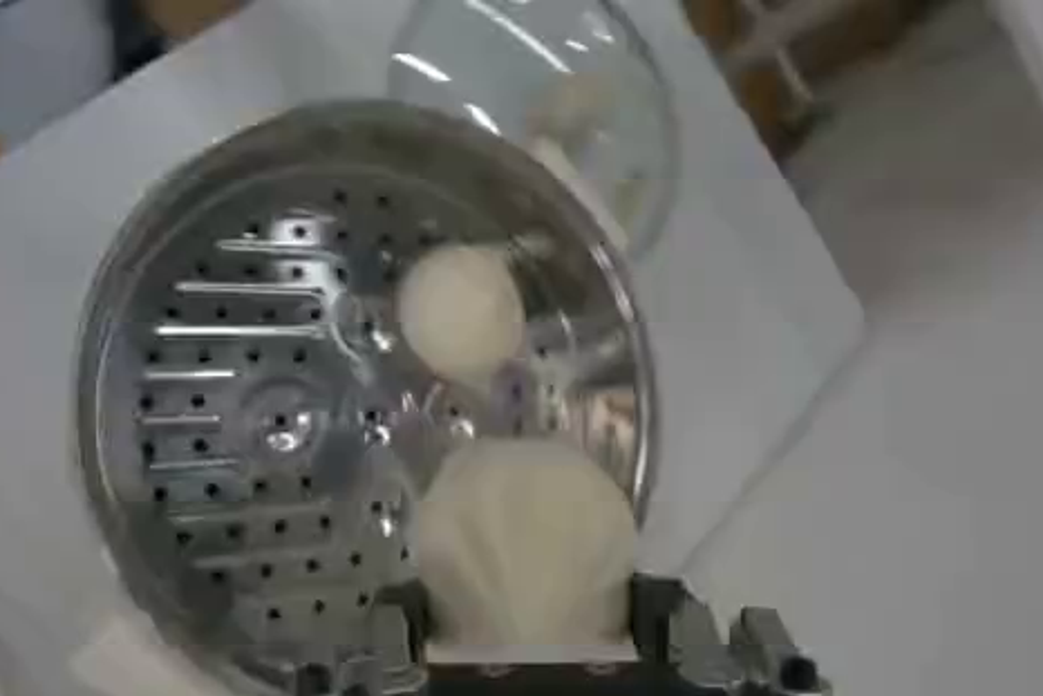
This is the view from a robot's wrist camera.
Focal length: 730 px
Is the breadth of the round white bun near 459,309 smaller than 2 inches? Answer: nope
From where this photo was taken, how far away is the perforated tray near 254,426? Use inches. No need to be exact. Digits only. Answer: 15
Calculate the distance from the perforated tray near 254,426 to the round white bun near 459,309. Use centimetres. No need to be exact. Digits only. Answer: 13
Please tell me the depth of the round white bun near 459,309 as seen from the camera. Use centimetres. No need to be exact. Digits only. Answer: 36
